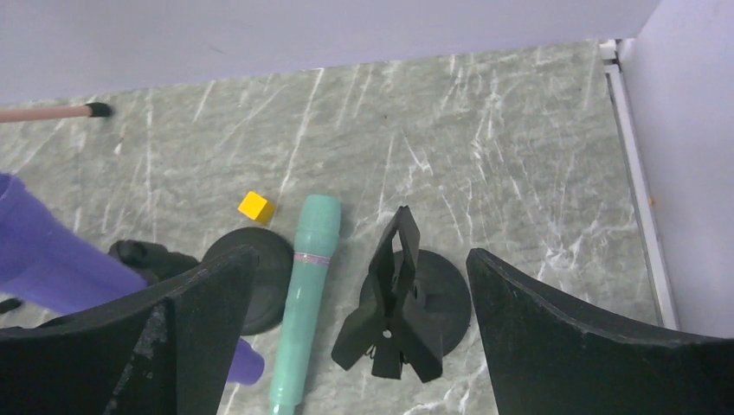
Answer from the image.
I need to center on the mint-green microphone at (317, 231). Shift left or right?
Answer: Left
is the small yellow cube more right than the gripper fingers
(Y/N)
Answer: N
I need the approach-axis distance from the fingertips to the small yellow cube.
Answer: 17.8 cm
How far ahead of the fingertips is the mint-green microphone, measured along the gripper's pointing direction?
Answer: 13.8 cm
